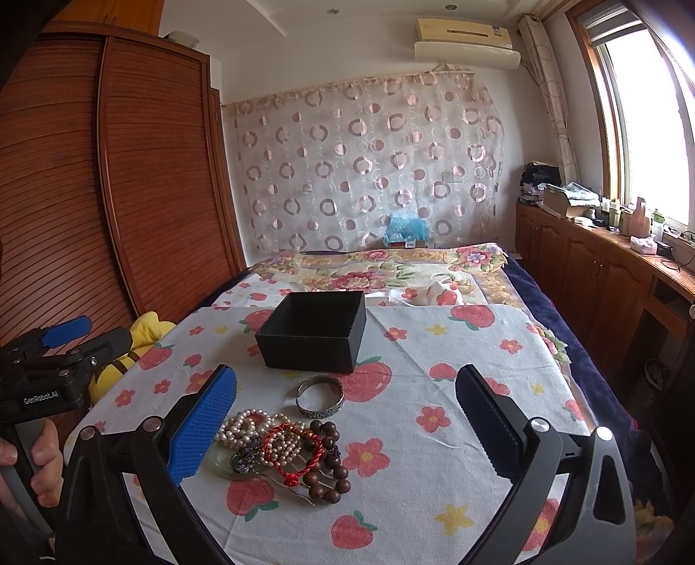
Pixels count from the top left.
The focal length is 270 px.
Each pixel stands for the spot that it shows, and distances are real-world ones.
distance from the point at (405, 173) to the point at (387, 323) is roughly 187 cm
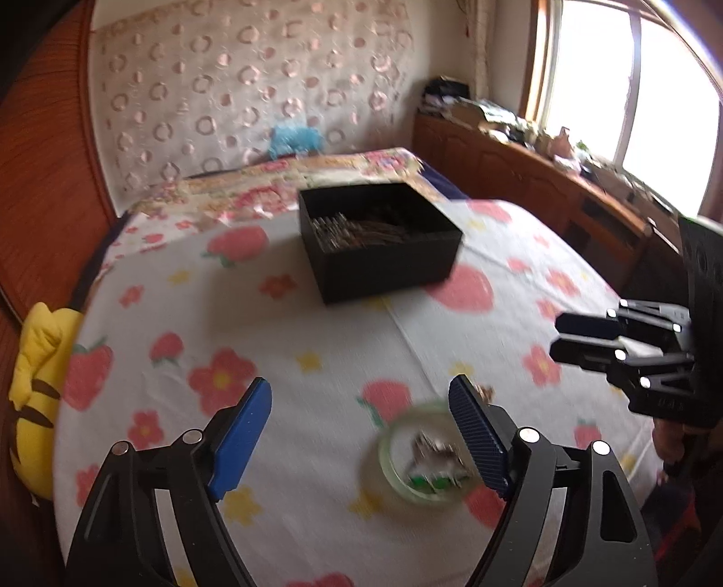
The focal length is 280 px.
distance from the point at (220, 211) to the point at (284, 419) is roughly 96 cm
